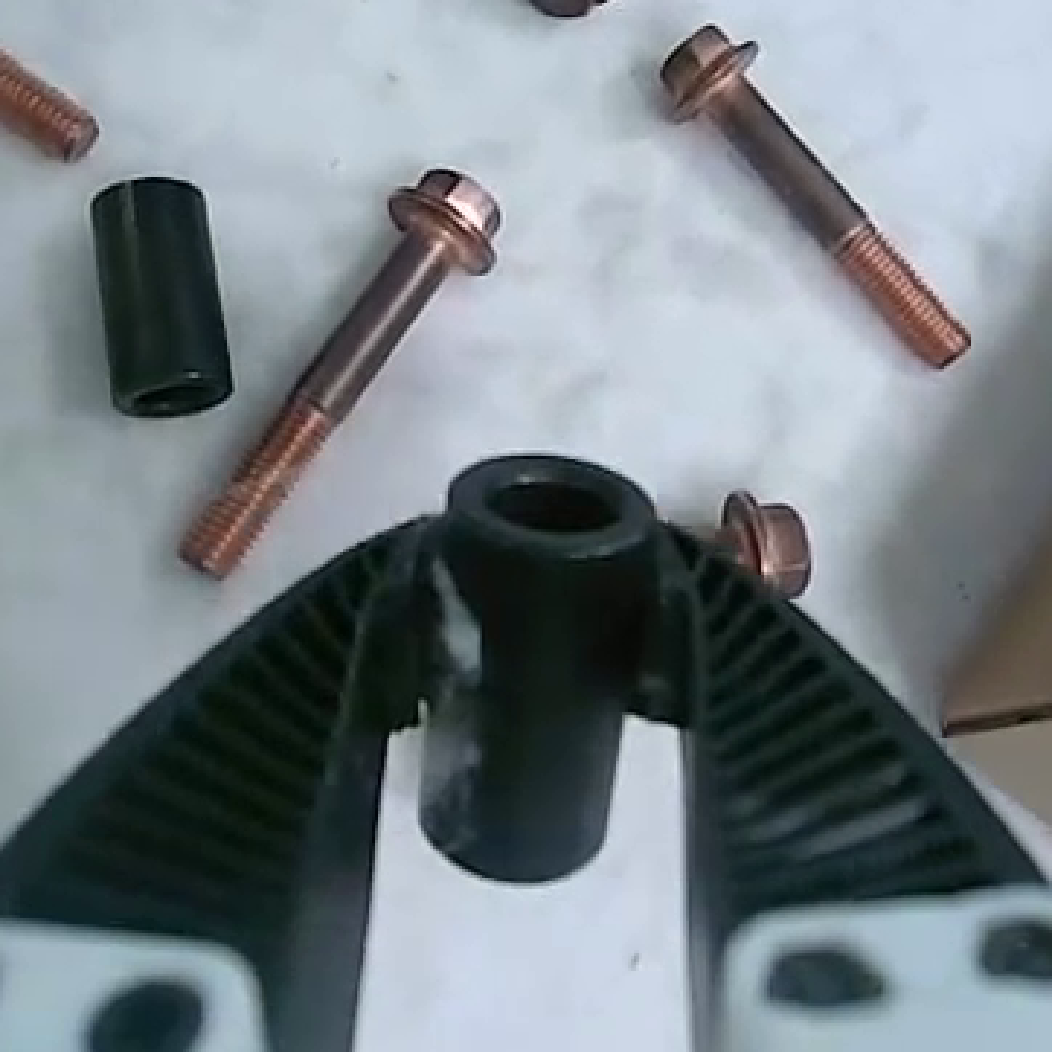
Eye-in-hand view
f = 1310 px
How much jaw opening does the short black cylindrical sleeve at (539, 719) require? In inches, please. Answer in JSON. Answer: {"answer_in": 0.8}
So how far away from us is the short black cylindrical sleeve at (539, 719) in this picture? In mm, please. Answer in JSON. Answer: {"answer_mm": 119}
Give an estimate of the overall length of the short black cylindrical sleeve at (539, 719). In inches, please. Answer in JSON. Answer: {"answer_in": 1.6}
